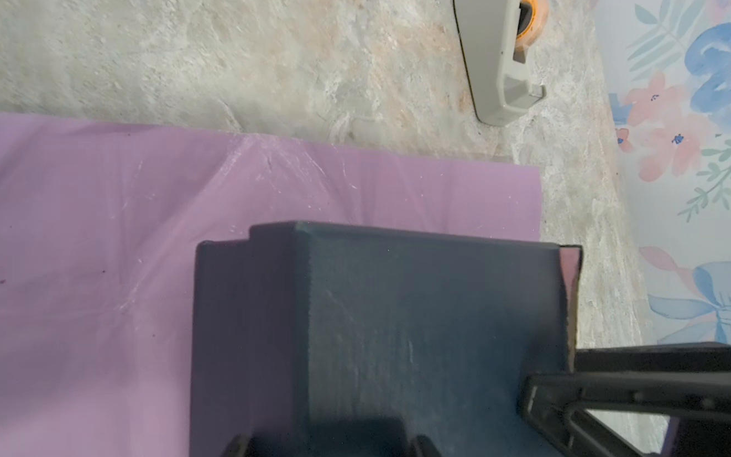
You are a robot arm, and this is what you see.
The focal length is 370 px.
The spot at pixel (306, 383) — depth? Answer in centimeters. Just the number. 7.7
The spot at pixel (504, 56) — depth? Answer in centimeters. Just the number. 32.7
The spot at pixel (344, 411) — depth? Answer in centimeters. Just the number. 8.2
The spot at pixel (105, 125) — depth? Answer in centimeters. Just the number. 15.4
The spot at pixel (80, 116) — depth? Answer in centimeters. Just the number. 14.9
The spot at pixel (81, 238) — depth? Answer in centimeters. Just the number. 14.2
